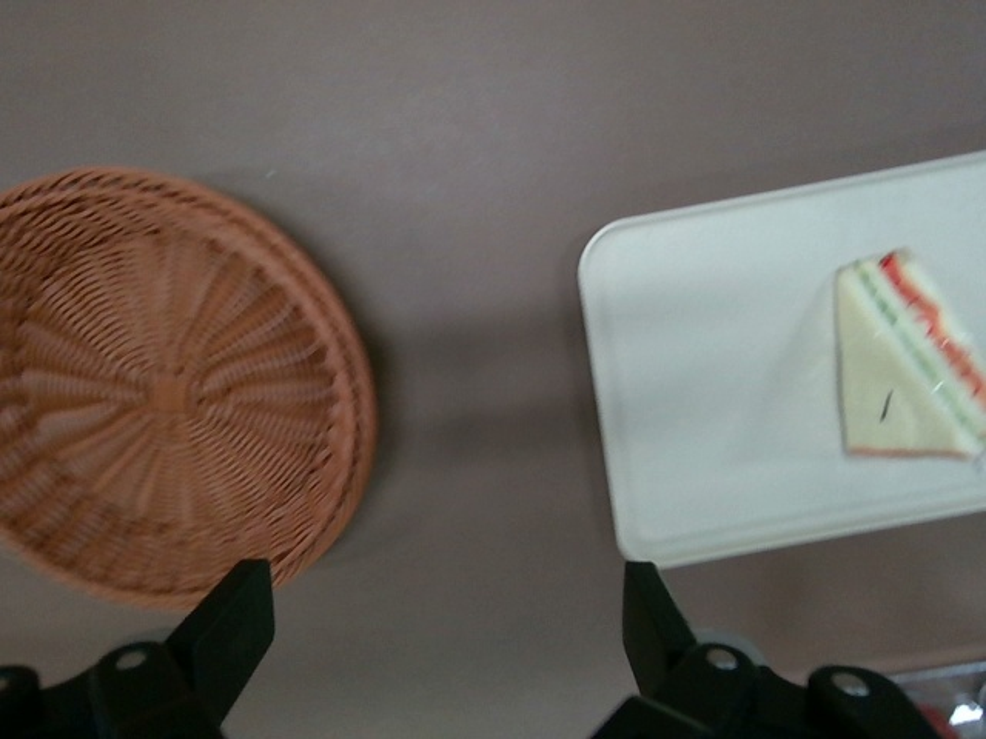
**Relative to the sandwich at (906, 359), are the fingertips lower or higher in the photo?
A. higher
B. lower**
B.

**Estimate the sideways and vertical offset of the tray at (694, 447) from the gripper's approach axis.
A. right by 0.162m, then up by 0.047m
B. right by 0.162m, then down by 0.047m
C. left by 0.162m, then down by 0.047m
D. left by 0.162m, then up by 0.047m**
B.

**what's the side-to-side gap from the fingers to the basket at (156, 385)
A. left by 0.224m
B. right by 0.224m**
A.

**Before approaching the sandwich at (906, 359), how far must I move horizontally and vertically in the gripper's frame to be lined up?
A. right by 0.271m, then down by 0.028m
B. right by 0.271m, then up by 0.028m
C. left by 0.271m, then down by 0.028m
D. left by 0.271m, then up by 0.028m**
B.

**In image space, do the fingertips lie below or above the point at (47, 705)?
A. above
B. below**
A.

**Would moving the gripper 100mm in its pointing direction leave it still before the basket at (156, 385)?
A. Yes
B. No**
A.

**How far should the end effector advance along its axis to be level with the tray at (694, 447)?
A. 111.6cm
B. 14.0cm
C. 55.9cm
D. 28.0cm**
D.

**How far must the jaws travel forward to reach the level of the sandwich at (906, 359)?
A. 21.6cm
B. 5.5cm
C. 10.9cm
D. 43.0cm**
A.

